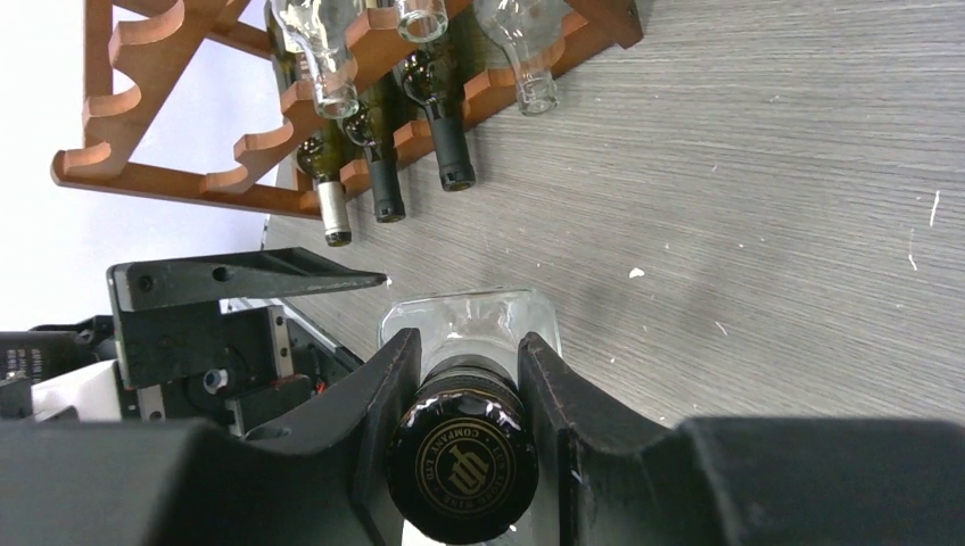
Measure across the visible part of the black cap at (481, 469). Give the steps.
Real size ~ 2.9 cm
Opposite edges: (410, 408), (526, 509)
Size in pixels = sqrt((526 - 410)**2 + (509 - 408)**2) = 154 px
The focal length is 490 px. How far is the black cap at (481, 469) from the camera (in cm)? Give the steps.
Depth = focal length * real size / size in pixels = 490 * 2.9 / 154 = 9.2 cm
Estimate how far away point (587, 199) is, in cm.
36.4
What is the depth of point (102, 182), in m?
0.445
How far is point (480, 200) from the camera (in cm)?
44.0
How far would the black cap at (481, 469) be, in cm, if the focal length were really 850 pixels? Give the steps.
Depth = focal length * real size / size in pixels = 850 * 2.9 / 154 = 16.0 cm
